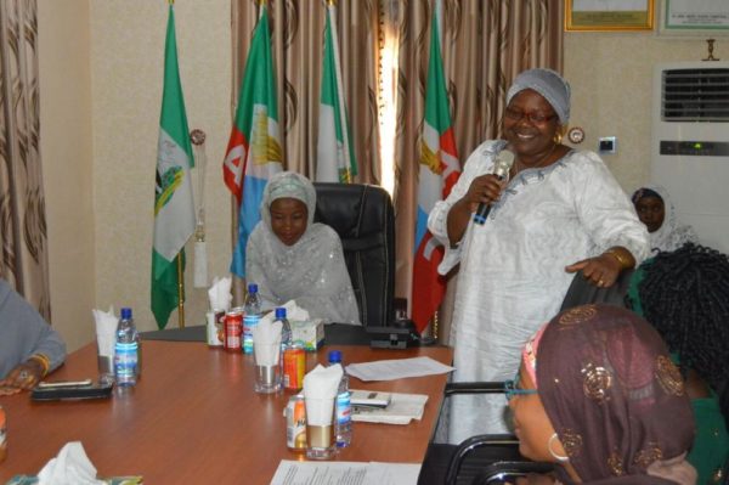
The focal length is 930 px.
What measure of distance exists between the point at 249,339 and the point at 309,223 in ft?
2.73

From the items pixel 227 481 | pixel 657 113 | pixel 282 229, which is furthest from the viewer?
pixel 657 113

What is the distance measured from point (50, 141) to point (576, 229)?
113 inches

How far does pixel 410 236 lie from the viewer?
15.6 ft

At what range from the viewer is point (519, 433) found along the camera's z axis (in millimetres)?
1606

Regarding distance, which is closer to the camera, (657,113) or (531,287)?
(531,287)

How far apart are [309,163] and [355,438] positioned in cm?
281

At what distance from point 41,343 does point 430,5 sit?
2.73 m

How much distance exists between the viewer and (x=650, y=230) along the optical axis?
4574 mm

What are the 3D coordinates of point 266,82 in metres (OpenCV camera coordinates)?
(-0.48, -0.79, 4.60)

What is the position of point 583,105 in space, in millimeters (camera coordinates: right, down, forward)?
(1112, -696, 4730)

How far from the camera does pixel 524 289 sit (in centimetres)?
290

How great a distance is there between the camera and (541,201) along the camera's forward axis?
2.88 metres

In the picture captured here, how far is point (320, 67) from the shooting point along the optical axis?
4.70 m

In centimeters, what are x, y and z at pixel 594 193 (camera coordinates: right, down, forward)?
(70, -15, 282)

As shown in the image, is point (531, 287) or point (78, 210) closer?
point (531, 287)

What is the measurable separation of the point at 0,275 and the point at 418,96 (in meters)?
2.11

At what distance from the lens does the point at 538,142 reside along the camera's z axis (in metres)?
2.86

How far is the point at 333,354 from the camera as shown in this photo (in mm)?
2135

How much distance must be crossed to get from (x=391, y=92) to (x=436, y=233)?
5.79 feet

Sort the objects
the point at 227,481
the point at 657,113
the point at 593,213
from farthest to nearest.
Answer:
the point at 657,113 > the point at 593,213 > the point at 227,481

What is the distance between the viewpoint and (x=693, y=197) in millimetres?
4574

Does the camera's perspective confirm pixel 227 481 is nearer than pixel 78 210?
Yes
